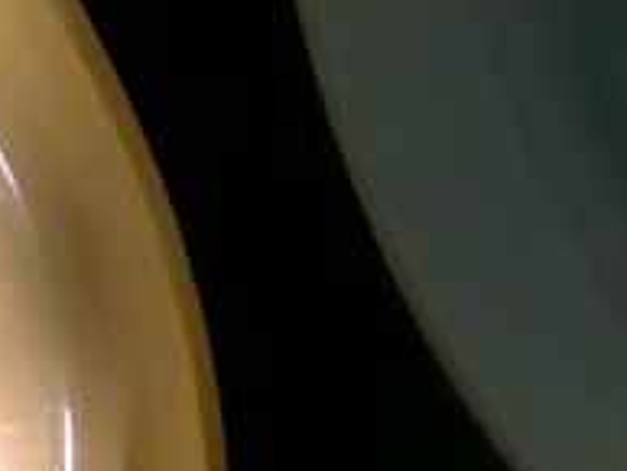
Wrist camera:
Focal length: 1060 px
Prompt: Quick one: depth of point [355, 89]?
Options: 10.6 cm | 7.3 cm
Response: 7.3 cm

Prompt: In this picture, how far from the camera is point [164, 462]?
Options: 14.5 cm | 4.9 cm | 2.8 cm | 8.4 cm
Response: 8.4 cm

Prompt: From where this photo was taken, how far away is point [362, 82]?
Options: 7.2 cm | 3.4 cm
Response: 7.2 cm

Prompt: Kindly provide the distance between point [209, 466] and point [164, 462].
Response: 0.4 cm

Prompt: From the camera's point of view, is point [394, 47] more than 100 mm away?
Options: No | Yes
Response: No

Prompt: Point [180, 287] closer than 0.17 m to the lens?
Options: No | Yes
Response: Yes

